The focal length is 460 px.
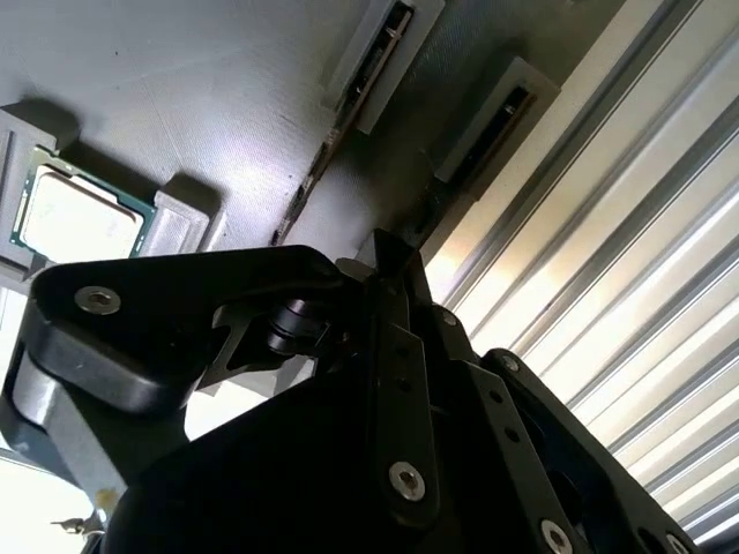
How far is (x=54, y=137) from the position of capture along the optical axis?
0.129m

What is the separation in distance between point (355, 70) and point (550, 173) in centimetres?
7.3

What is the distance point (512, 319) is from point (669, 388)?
0.280 ft

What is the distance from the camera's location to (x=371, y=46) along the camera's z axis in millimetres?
124

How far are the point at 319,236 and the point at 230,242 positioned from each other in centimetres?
3.1

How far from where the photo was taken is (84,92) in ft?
0.430

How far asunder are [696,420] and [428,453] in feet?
0.674

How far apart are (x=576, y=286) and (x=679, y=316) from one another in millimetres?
47

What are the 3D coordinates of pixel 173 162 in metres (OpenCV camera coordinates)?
(-0.061, -0.036, 0.141)

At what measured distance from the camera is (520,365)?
0.385 ft

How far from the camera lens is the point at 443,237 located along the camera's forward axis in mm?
160

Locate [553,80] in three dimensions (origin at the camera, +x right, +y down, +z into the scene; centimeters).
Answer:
(5.4, -5.7, 13.1)

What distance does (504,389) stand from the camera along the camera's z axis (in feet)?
0.316

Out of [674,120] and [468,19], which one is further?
[674,120]

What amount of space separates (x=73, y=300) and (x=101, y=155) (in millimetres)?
88

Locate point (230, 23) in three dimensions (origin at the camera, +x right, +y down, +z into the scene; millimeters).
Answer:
(-37, -69, 123)

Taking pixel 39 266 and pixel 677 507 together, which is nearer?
pixel 39 266

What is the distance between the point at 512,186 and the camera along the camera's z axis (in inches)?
6.08

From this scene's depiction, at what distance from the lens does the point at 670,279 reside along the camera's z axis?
173mm

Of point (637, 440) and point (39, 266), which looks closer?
point (39, 266)

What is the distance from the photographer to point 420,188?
0.149 metres

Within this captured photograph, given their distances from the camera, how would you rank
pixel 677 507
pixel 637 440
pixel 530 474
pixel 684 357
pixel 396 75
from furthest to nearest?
pixel 677 507 > pixel 637 440 > pixel 684 357 > pixel 396 75 > pixel 530 474

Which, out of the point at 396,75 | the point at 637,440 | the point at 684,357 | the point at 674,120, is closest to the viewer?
the point at 396,75
